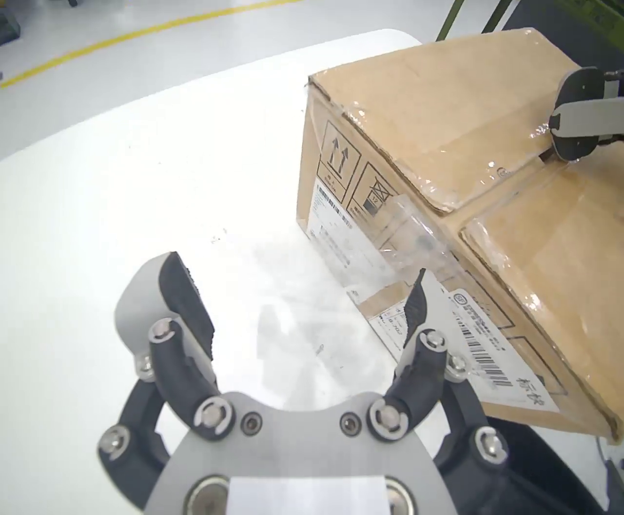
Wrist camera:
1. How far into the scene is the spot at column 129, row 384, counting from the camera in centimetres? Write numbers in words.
Twenty-one centimetres.
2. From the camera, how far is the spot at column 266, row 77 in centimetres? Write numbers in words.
Thirty-nine centimetres.
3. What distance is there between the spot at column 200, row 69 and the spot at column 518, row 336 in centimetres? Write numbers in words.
One hundred eighty-eight centimetres.
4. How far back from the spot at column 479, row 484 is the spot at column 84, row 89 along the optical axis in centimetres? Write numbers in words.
One hundred thirteen centimetres.
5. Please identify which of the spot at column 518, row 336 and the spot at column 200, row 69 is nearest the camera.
The spot at column 518, row 336.
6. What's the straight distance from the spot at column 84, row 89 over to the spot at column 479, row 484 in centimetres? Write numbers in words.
Two hundred two centimetres.
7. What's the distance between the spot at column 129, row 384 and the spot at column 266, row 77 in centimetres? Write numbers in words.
Forty-eight centimetres.
